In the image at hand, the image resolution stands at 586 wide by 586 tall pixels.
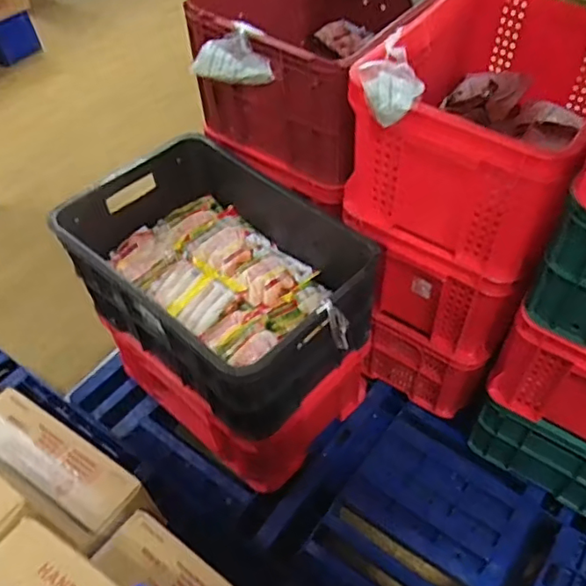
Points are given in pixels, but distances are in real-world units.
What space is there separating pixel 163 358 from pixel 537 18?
95.4cm

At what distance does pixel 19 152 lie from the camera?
88.99 inches

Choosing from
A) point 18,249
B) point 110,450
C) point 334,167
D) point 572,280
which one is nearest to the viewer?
point 572,280

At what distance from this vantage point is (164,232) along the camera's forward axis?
1203mm

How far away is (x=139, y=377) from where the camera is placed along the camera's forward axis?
1330 mm

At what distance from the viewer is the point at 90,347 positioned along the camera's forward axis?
5.424 feet

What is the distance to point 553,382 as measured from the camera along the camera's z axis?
923mm

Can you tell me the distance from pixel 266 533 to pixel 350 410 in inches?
12.65

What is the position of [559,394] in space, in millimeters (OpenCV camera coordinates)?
(466, 177, 936)

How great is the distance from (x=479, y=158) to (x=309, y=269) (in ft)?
1.452

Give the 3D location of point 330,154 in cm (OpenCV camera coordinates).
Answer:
(7.0, -24.4, 101.5)

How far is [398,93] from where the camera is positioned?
786 millimetres

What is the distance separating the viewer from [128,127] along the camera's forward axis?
7.321 ft

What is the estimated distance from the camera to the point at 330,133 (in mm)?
979

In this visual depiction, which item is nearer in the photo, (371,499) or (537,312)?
(537,312)

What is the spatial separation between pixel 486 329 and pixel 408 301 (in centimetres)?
16.4

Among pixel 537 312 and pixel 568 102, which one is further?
pixel 568 102

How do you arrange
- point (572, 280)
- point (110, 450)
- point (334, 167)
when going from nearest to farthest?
1. point (572, 280)
2. point (334, 167)
3. point (110, 450)

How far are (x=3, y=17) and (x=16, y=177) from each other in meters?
0.748

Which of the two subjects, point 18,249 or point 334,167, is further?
point 18,249

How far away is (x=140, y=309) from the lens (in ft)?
3.287

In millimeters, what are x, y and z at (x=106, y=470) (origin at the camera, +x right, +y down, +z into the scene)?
(-254, 246, 794)

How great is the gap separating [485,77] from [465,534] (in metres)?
0.926
